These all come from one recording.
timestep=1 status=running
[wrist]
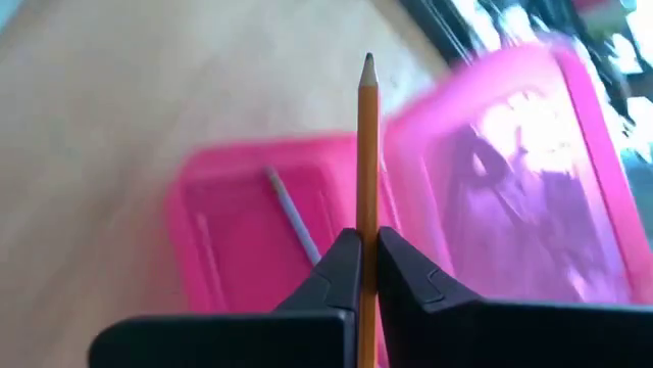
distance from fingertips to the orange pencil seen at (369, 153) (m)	0.030
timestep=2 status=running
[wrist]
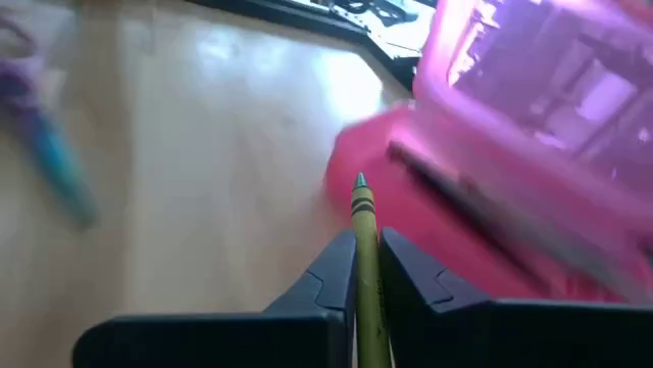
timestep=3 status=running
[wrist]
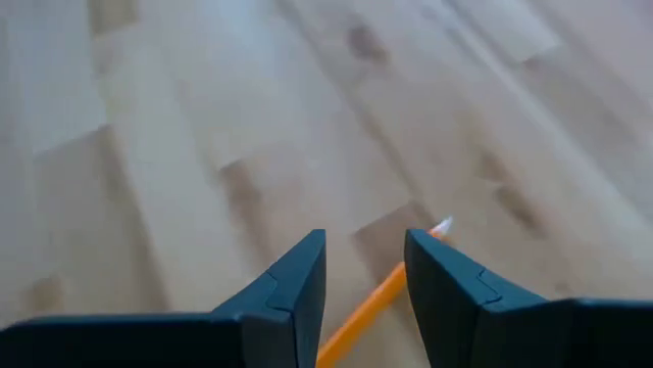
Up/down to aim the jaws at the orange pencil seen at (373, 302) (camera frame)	down
